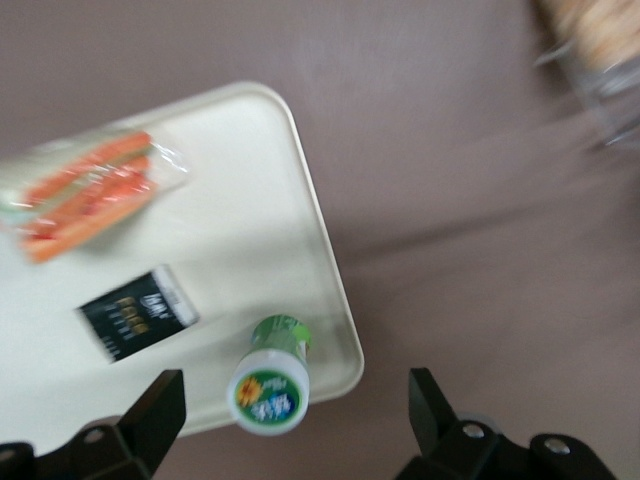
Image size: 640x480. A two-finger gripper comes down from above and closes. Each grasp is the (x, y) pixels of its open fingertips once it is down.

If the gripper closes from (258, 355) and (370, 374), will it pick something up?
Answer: No

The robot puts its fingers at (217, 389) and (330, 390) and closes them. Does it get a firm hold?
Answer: Yes

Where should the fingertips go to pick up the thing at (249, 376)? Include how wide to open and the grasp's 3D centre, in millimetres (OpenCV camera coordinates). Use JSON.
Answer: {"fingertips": [[222, 361], [323, 384]], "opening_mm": 75, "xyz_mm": [-37, 97, 280]}

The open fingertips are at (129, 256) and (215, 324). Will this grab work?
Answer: No

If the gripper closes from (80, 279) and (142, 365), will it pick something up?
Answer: Yes

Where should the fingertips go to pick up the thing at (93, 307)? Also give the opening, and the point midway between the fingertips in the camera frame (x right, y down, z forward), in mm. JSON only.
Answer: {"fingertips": [[118, 267], [144, 358]], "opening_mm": 83, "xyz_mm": [-163, 62, 323]}

